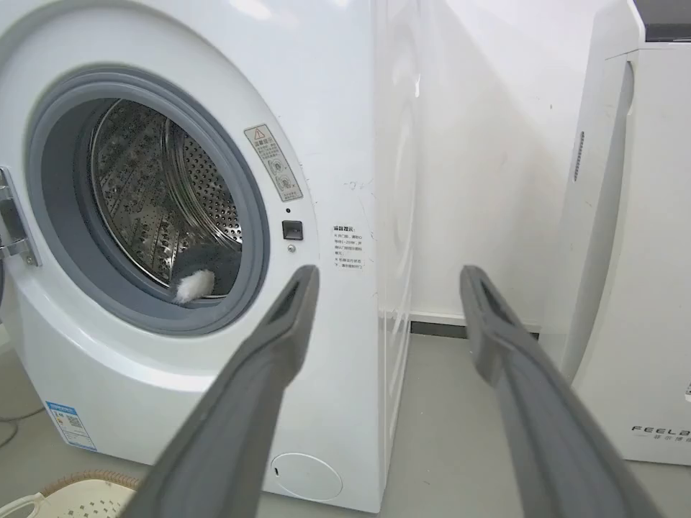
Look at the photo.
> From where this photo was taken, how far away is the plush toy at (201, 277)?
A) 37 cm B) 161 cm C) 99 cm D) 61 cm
D) 61 cm
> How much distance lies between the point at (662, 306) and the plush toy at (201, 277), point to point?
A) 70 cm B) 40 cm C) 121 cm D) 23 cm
A) 70 cm
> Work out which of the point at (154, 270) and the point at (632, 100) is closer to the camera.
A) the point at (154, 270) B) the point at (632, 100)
B) the point at (632, 100)
